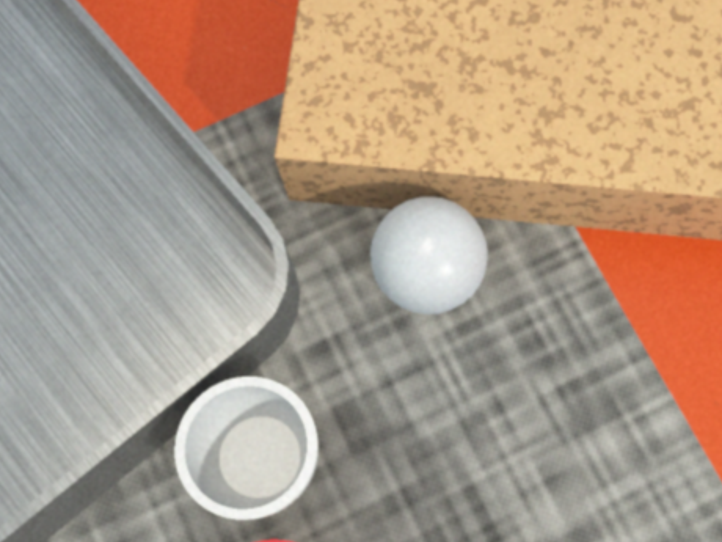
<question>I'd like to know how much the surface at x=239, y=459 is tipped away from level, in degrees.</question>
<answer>0 degrees</answer>
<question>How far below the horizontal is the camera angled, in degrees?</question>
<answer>71 degrees</answer>
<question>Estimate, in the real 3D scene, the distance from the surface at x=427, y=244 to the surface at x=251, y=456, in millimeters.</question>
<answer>100 mm</answer>
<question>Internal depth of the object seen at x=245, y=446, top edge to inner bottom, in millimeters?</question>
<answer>28 mm</answer>
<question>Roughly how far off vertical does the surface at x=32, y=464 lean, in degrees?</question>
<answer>90 degrees</answer>
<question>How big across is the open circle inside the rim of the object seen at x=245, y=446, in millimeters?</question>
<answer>42 mm</answer>
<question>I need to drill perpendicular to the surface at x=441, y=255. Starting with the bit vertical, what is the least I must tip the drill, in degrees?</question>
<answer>22 degrees</answer>
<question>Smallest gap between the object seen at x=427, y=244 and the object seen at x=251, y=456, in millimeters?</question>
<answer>50 mm</answer>
